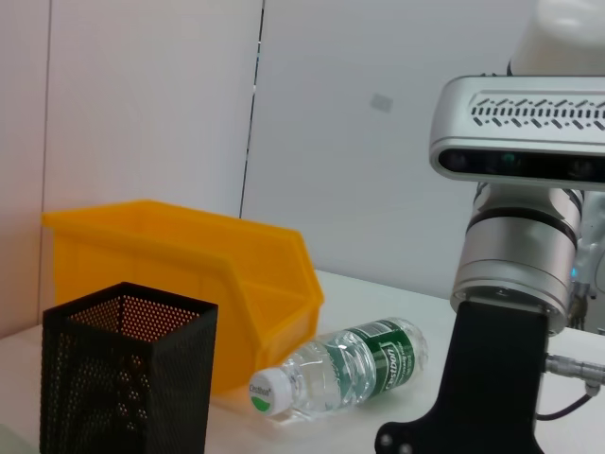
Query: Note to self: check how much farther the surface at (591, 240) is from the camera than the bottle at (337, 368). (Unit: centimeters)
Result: About 175.0 centimeters.
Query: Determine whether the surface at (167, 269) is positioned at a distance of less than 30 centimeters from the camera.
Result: No.
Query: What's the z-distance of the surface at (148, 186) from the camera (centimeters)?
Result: About 69.4 centimeters.
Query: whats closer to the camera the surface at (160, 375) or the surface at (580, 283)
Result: The surface at (160, 375).
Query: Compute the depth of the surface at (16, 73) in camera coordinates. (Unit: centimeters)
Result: About 49.3 centimeters.
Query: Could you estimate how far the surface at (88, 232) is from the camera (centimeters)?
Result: About 47.7 centimeters.
